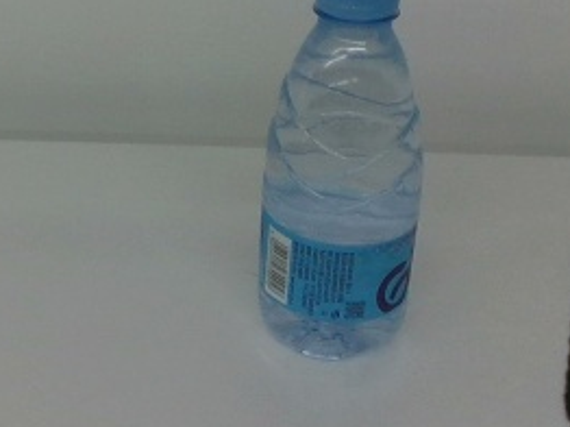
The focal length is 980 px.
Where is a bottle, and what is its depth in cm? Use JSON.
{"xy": [342, 179], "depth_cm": 37.0}
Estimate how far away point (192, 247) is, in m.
0.516
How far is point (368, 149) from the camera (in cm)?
36.7
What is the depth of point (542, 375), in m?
0.426
